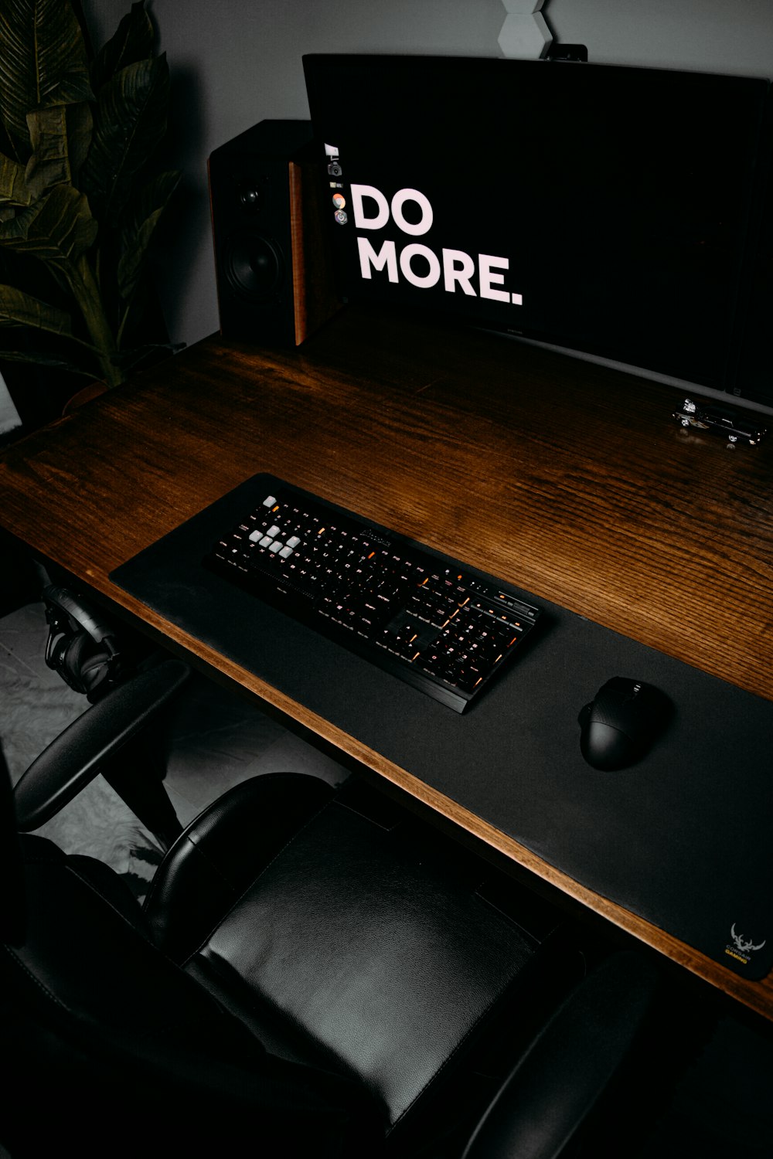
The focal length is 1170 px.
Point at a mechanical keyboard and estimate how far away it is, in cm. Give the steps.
Location: (376, 593)
Endpoints: (232, 528), (510, 657)
Span in the image = sqrt((510 - 232)^2 + (657 - 528)^2) = 306 px
Real span: about 36.9 cm
Depth = focal length * real span / span in the image = 1170 * 36.9 / 306 = 141.1 cm
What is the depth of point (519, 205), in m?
1.555
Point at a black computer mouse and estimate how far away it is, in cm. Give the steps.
Location: (621, 722)
Endpoints: (587, 763), (654, 686)
Span in the image = sqrt((654 - 587)^2 + (763 - 686)^2) = 102 px
Real span: about 10.7 cm
Depth = focal length * real span / span in the image = 1170 * 10.7 / 102 = 122.7 cm
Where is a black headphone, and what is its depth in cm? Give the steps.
Location: (80, 644)
Endpoints: (50, 584), (104, 692)
Span in the image = sqrt((104 - 50)^2 + (692 - 584)^2) = 121 px
Real span: about 17.4 cm
Depth = focal length * real span / span in the image = 1170 * 17.4 / 121 = 168.2 cm
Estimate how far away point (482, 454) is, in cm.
163.2
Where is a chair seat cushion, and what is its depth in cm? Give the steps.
Location: (366, 948)
Endpoints: (227, 906), (512, 997)
Span in the image = sqrt((512 - 227)^2 + (997 - 906)^2) = 299 px
Real span: about 35.1 cm
Depth = focal length * real span / span in the image = 1170 * 35.1 / 299 = 137.3 cm
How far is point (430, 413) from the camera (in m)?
1.719
